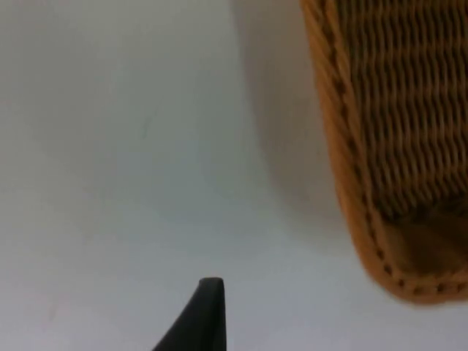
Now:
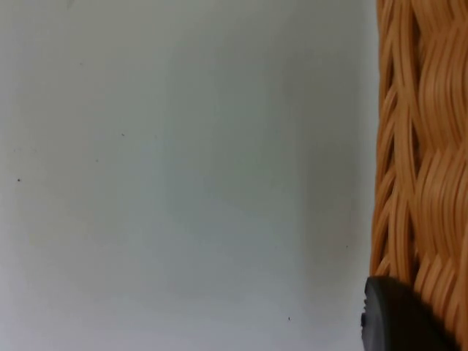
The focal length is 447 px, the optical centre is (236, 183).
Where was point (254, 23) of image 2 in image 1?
[235, 241]
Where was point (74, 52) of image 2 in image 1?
[57, 339]
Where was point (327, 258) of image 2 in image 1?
out of view
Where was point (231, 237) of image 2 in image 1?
out of view
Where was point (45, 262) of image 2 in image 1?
out of view
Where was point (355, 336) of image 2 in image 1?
out of view
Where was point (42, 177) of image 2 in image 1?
out of view
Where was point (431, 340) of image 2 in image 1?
on the gripper
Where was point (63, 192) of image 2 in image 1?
out of view
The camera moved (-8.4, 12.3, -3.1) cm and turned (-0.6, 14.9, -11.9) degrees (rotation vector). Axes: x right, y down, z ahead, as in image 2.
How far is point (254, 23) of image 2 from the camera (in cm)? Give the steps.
Same point in image 1: (235, 241)
Lens distortion: small
Corrected for the turn = (235, 241) rotated by (0.6, -14.9, 11.9) degrees = (105, 225)
Shift in y = 225 - 23 = 202 px
Pixels from centre = 225 - 183 = 42 px
Depth = (focal length × move down - pixels from centre × move ahead) / shift = (447 × 12.3 - 42 × (-3.1)) / 202 = (5498.1 - (-130.2)) / 202 = 5628.3 / 202 = 27.9 cm
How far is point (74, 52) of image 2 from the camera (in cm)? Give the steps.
Same point in image 1: (57, 339)
Lens distortion: small
Corrected for the turn = (57, 339) rotated by (0.6, -14.9, 11.9) degrees = (-131, 299)
Shift in y = 299 - 52 = 247 px
Pixels from centre = 299 - 183 = 116 px
Depth = (focal length × move down - pixels from centre × move ahead) / shift = (447 × 12.3 - 116 × (-3.1)) / 247 = (5498.1 - (-359.6)) / 247 = 5857.7 / 247 = 23.7 cm
